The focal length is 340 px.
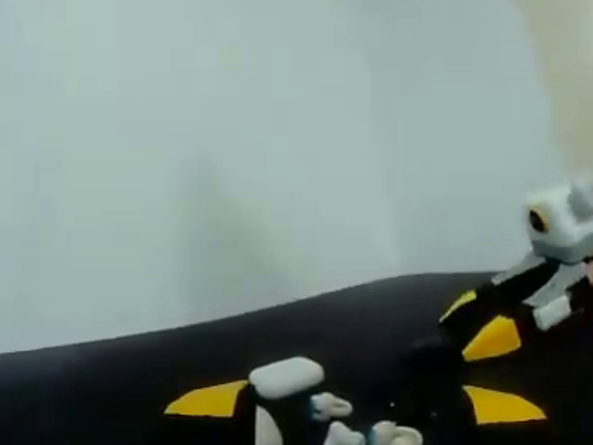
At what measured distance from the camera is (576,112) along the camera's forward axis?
532mm

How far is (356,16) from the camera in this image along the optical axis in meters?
0.966

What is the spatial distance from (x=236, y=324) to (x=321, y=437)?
39.3cm

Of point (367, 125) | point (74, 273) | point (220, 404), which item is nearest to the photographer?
point (220, 404)

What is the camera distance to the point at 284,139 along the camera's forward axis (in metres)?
0.780

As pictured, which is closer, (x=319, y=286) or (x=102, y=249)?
(x=102, y=249)

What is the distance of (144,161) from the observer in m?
0.594

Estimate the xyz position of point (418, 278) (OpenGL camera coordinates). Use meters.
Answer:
(0.312, -0.145, -0.822)

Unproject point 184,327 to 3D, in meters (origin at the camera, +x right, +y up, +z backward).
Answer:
(-0.206, -0.182, -0.560)

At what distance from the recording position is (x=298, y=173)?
797mm

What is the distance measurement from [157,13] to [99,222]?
0.468m

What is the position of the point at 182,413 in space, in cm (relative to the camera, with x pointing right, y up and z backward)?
(-3.6, -5.5, -8.4)

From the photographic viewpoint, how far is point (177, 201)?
62.8 centimetres

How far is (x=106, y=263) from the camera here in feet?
1.761

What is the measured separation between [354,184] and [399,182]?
0.155 meters

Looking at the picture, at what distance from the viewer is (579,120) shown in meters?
0.529

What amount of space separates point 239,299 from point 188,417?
2.011 feet

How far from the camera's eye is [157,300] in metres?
0.582

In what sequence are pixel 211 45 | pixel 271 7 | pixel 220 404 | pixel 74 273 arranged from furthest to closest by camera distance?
pixel 271 7
pixel 211 45
pixel 74 273
pixel 220 404

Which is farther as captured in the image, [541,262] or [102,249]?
[102,249]

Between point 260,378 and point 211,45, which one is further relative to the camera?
point 211,45

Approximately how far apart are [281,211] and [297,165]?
0.121 metres

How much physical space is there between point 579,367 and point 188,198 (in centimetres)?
65.1
